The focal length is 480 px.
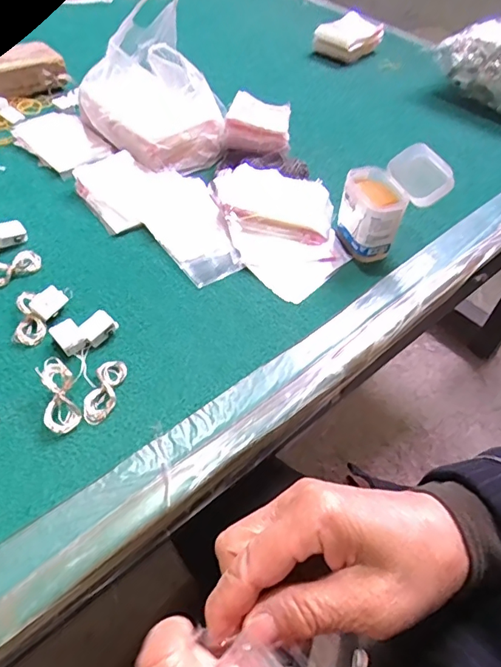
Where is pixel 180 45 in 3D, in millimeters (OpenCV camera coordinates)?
(-129, -530, 887)

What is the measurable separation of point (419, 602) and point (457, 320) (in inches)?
42.32

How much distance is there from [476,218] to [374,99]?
0.306 meters

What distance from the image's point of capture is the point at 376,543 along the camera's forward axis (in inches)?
8.30

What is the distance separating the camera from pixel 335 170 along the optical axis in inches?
23.62

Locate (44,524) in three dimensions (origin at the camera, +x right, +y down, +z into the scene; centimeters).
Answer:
(-13.1, 12.1, 31.1)

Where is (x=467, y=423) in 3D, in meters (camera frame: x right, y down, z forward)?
(0.471, 0.195, 1.049)

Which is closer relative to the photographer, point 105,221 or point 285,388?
point 285,388

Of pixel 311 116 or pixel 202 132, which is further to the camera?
pixel 311 116

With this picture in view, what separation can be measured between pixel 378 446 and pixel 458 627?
2.578ft

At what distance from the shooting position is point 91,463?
13.34 inches

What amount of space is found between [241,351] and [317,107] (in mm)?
476

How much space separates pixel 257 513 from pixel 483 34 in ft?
2.582

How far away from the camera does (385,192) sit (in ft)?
1.547

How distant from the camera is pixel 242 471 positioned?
362mm

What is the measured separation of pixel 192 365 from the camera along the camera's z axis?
15.63 inches

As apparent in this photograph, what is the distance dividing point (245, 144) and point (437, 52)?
409 millimetres

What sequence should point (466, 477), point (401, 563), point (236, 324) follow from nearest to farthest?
point (401, 563), point (466, 477), point (236, 324)

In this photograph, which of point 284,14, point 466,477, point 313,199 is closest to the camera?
point 466,477

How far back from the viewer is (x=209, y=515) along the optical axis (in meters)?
0.489

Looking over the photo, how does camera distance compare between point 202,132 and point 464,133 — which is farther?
point 464,133

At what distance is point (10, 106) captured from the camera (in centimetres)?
63.4

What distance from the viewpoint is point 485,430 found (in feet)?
3.374
